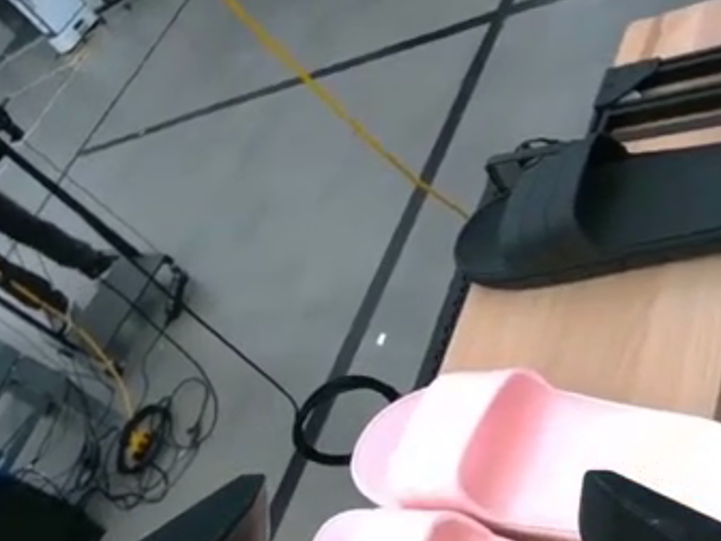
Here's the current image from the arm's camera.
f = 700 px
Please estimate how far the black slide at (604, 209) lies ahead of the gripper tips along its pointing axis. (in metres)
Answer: About 0.408 m along the axis.
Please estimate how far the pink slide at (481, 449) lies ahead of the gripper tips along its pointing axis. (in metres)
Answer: About 0.269 m along the axis.
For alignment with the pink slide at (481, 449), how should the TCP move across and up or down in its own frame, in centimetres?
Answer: Move the gripper 6.2 cm right and 12.4 cm down.
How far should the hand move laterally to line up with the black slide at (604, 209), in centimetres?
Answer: It comes to 16.5 cm right.
